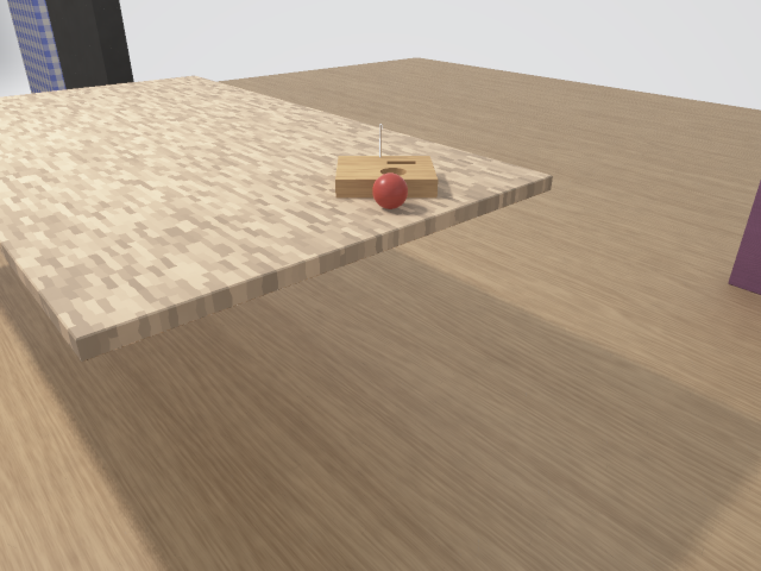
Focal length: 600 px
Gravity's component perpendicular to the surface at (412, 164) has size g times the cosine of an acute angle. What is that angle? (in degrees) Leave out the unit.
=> 2
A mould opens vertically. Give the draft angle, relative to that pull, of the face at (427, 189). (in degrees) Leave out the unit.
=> 0
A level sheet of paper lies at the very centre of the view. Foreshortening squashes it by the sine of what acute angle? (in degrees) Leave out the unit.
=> 28
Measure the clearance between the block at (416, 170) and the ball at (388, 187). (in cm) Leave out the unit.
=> 2
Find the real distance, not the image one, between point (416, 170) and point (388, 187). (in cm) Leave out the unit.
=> 13
